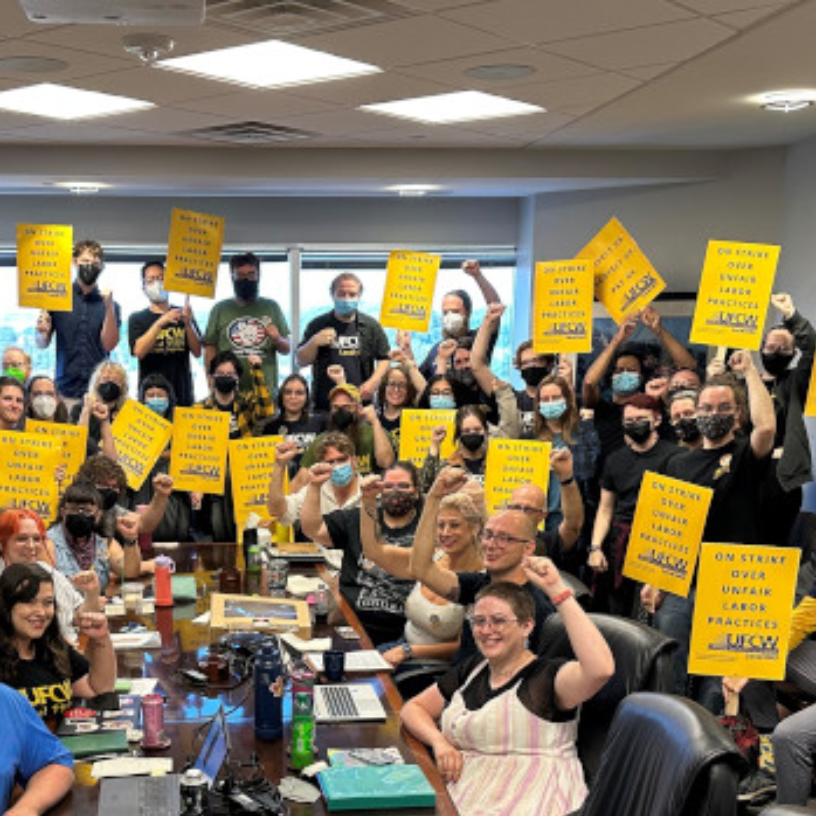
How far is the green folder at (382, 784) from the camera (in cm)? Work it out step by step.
Edge pixels: (319, 789), (431, 785)
Physical span ~ 29.8 cm
Apparent span = sqrt((431 - 319)**2 + (789 - 785)**2) = 112 px
Focal length ~ 1050 px
Distance = focal length * physical span / apparent span = 1050 * 29.8 / 112 = 279.4 cm
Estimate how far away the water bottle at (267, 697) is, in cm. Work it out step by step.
Edge pixels: (271, 641), (267, 742)
Physical span ~ 30.4 cm
Apparent span = sqrt((271 - 267)**2 + (742 - 641)**2) = 101 px
Distance = focal length * physical span / apparent span = 1050 * 30.4 / 101 = 316.0 cm
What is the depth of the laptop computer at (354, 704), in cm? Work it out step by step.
Edge pixels: (312, 703), (382, 701)
Physical span ~ 22.9 cm
Apparent span = sqrt((382 - 312)**2 + (703 - 701)**2) = 70 px
Distance = focal length * physical span / apparent span = 1050 * 22.9 / 70 = 343.5 cm
